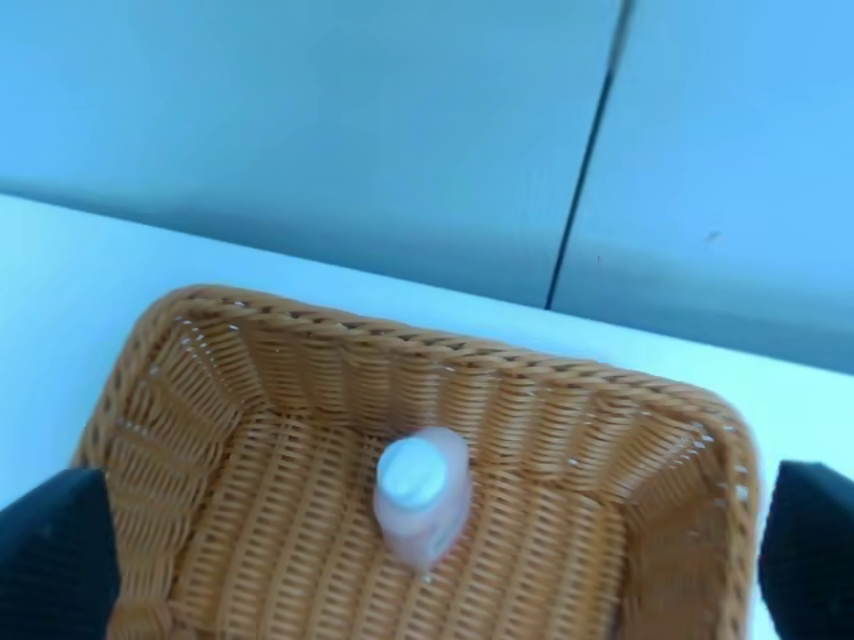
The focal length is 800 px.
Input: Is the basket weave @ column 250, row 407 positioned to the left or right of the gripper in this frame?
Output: left
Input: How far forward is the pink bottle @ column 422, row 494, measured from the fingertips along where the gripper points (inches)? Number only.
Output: 6.7
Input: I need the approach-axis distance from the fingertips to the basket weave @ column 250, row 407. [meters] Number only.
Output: 0.298
